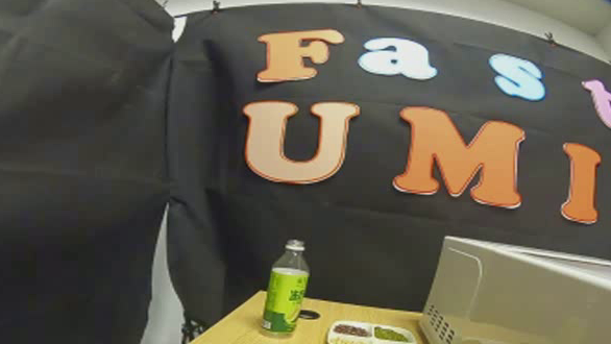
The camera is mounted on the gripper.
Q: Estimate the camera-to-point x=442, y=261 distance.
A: 61.9 cm
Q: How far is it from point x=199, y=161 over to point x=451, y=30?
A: 99.9 cm
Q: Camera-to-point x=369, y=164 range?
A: 91.9 cm
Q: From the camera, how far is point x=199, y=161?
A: 107.3 cm
